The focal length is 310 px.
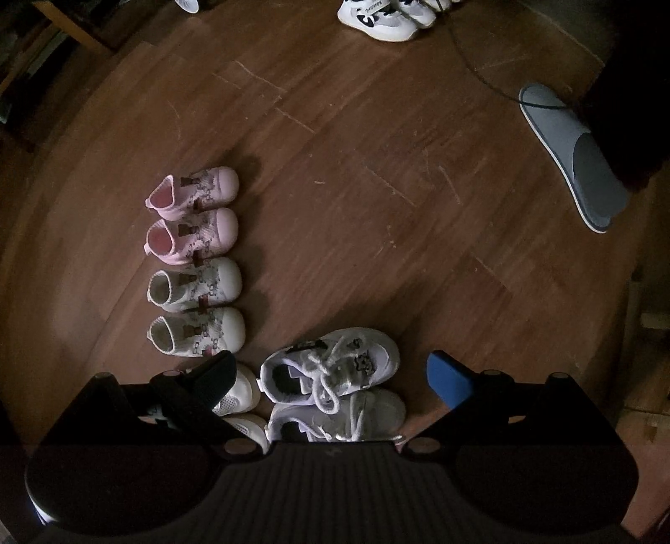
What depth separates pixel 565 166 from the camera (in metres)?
0.386

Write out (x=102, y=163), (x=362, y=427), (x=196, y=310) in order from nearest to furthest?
(x=362, y=427) < (x=196, y=310) < (x=102, y=163)

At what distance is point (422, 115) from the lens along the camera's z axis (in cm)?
43.4

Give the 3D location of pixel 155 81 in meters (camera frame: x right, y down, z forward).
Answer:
(-0.374, -0.426, 0.492)

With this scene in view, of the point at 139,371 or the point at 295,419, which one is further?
the point at 139,371

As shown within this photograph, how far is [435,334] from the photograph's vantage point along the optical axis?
403mm

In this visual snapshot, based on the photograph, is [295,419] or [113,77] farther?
[113,77]

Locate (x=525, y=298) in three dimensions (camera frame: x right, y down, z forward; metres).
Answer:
(0.278, 0.024, 0.393)

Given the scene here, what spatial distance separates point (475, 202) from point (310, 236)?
0.244 metres

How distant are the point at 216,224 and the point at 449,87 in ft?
1.433

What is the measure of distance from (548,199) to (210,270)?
51.7 centimetres

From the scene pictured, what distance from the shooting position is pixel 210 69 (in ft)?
1.561

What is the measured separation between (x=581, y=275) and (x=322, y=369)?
42.1 centimetres

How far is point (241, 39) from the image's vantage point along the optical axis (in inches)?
18.85

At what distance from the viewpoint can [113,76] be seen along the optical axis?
521 mm

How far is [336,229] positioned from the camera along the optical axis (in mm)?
430

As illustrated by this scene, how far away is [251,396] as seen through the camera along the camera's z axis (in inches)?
15.47

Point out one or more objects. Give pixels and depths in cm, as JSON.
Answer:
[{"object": "white laced sneakers", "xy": [335, 385], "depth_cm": 33.9}]
